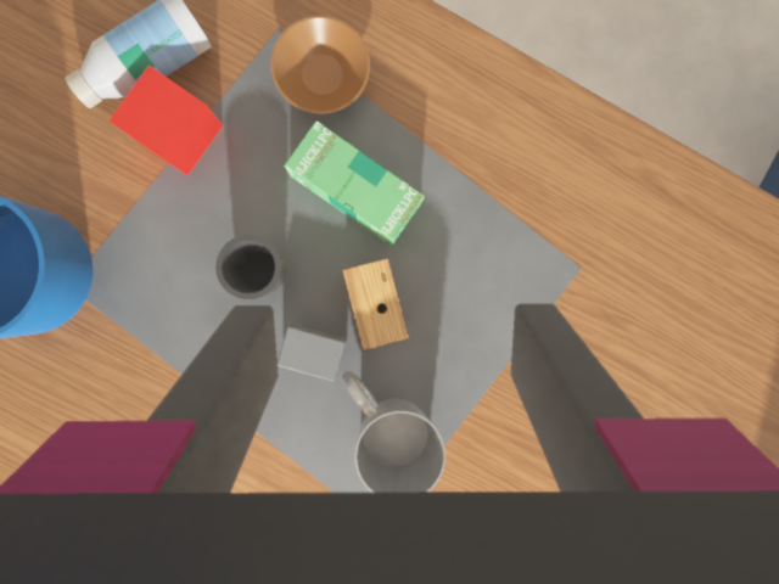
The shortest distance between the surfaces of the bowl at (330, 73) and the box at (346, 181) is 1 cm.
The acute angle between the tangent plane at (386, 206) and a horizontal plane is 0 deg.
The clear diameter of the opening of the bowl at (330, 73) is 8 cm.
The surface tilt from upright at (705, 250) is 90 deg.
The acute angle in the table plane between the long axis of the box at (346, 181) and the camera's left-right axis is 35 deg.
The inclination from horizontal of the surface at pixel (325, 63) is 0 deg.
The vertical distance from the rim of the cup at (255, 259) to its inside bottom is 6 cm.
